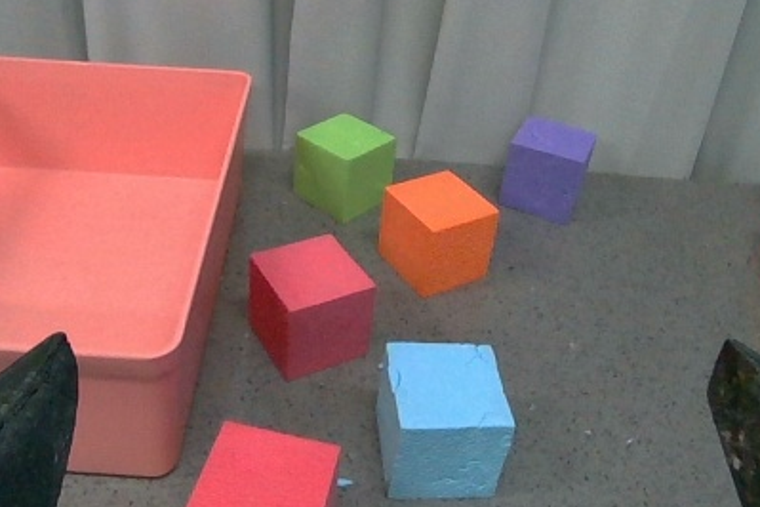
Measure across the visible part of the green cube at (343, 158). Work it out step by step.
Actual size: about 8.2 cm
Edge pixels: (320, 208), (361, 122)
Size in pixels = sqrt((361 - 320)^2 + (208 - 122)^2) = 95 px
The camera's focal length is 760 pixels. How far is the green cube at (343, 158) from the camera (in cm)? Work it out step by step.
Depth = focal length * actual size / size in pixels = 760 * 8.2 / 95 = 65.6 cm
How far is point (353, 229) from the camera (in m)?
0.634
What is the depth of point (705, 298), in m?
0.576
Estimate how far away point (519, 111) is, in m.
0.695
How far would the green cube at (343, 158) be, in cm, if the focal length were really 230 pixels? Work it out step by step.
Depth = focal length * actual size / size in pixels = 230 * 8.2 / 95 = 19.9 cm
